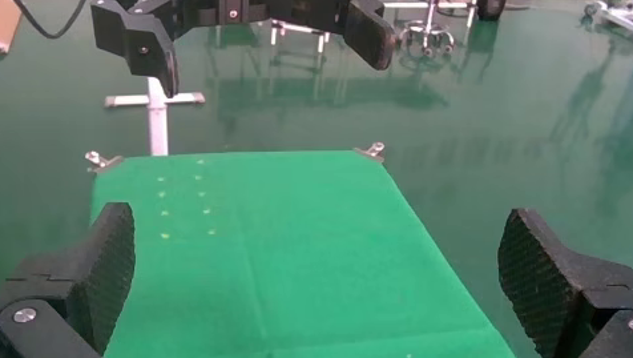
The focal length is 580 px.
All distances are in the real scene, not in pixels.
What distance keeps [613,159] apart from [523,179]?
1.458ft

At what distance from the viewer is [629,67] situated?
3188 millimetres

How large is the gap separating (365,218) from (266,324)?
11.92 inches

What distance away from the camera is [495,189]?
218.3 centimetres

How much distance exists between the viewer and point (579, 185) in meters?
2.230

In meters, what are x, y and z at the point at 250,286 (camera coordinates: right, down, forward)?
(-0.103, 0.167, 0.892)

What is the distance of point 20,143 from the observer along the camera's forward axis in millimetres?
2106

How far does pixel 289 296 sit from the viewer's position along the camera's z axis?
34.47 inches

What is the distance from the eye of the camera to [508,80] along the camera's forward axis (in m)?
3.012

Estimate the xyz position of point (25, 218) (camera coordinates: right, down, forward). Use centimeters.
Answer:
(-89.6, 12.3, 173.1)

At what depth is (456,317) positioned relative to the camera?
84.8 cm

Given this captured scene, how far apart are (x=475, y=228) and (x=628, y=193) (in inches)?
26.07

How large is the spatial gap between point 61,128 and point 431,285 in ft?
5.857

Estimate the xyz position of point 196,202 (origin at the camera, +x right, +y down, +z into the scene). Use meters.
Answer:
(-0.228, 0.045, 1.085)

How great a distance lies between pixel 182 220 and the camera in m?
1.042

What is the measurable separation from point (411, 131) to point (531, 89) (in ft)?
2.611

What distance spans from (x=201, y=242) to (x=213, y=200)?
0.128m

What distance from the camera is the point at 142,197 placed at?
3.609ft
